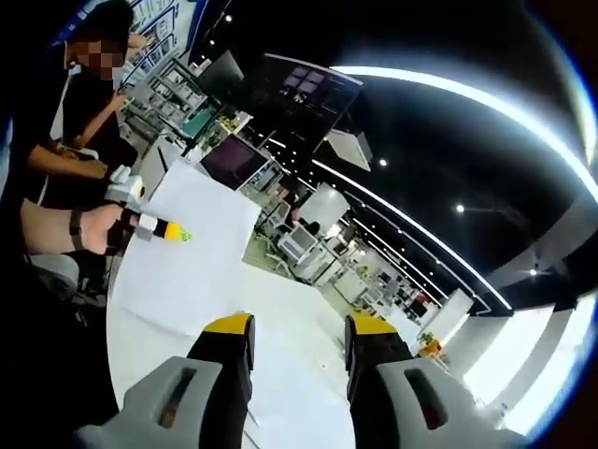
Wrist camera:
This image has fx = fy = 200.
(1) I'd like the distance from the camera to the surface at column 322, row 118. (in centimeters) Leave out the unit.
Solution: 64.4
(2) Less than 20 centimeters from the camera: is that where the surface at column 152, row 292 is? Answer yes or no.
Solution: no
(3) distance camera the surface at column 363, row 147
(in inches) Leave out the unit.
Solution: 119.1
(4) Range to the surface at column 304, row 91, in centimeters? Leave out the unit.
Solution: 66.5
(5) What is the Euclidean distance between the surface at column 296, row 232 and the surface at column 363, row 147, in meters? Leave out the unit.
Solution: 1.859
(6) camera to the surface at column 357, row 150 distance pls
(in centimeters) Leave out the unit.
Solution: 307.2
